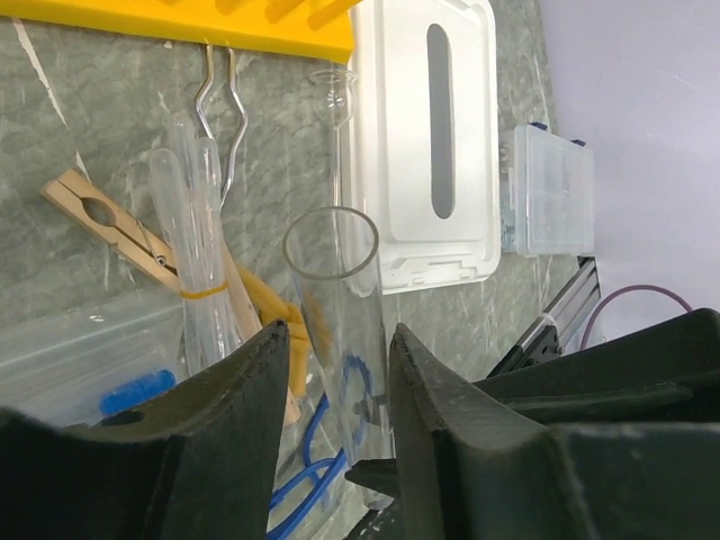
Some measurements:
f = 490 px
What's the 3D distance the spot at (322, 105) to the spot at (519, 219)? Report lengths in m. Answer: Roughly 0.258 m
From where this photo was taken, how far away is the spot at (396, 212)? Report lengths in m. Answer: Roughly 0.390 m
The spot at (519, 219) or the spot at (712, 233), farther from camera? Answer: The spot at (712, 233)
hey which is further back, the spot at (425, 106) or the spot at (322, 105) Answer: The spot at (425, 106)
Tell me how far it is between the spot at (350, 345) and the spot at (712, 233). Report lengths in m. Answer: Roughly 0.697 m
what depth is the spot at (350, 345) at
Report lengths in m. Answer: Roughly 0.138 m
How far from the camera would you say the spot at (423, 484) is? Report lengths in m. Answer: Roughly 0.070 m
